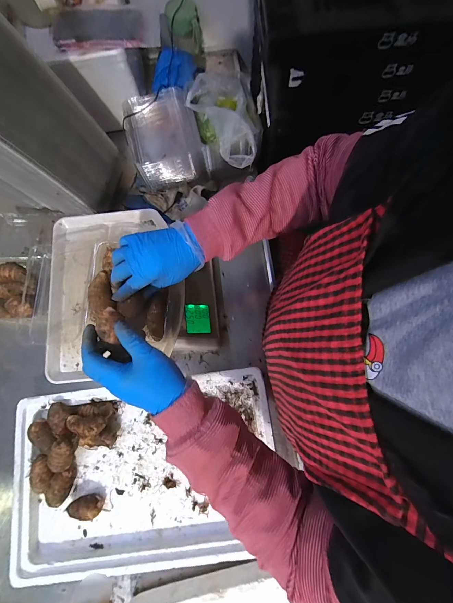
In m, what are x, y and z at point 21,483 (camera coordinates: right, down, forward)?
(-0.367, 0.325, 0.488)

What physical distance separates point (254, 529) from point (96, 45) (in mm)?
840

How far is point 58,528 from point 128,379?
1.445 ft

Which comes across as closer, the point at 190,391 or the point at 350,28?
the point at 190,391

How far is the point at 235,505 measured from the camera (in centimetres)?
28.0

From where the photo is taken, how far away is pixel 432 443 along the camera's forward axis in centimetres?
16.7

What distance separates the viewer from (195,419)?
290 millimetres

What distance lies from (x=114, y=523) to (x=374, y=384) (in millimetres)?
551

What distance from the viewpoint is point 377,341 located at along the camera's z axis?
20.5 cm

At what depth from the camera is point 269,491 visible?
287 millimetres

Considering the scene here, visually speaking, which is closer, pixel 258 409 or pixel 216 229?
pixel 216 229

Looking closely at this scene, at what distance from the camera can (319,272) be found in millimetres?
264

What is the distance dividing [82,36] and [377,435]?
0.816 metres

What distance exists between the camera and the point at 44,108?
466 mm

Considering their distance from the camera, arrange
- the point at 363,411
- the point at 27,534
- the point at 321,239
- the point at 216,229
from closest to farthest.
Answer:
the point at 363,411 < the point at 321,239 < the point at 216,229 < the point at 27,534

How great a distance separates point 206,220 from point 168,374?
201 mm

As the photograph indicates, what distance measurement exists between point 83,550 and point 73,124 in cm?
77.6

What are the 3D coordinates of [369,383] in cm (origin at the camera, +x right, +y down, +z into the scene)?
(10.5, 6.0, 19.9)

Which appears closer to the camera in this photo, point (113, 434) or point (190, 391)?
point (190, 391)

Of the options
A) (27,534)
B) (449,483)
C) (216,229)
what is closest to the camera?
(449,483)

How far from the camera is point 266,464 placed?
0.308m

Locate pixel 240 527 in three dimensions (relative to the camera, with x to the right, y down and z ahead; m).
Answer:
(0.014, 0.231, 0.279)

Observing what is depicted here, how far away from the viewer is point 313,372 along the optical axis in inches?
9.33
